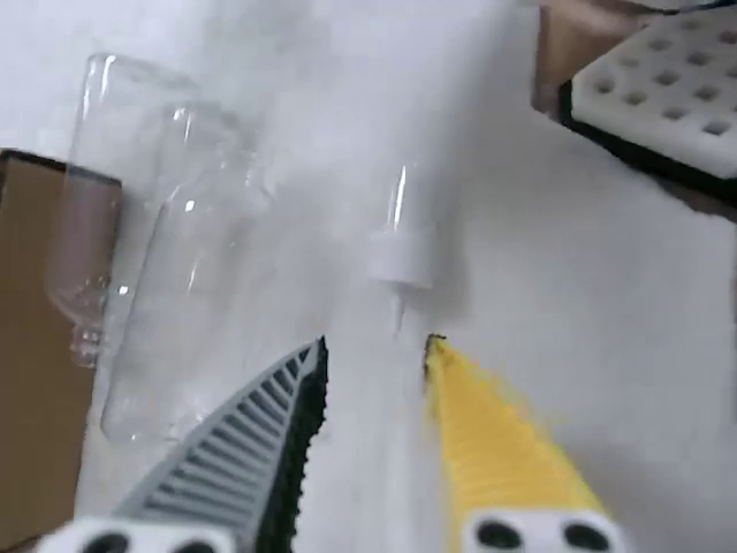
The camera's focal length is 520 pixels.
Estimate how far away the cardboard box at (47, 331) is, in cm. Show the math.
Real span ≈ 14.5 cm
Edge pixels: (47, 159), (47, 531)
Apparent span = 531 − 159 = 372 px
Distance = focal length × real span / apparent span = 520 × 14.5 / 372 = 20.3 cm
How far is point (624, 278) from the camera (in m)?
0.155
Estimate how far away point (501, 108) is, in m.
0.171
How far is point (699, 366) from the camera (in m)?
0.149
